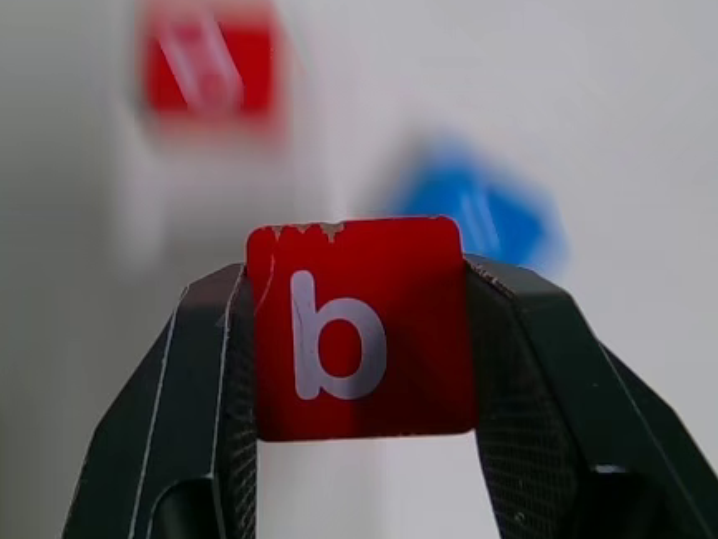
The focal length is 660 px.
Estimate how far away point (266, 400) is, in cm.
9.3
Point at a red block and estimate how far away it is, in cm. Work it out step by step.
Location: (362, 335)
Edges: (354, 221), (368, 436)
Size in the image = sqrt((368 - 354)^2 + (436 - 221)^2) = 215 px
Actual size: about 3.1 cm
Depth = focal length * actual size / size in the image = 660 * 3.1 / 215 = 9.5 cm
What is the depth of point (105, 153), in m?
0.17
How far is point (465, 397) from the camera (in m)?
0.09
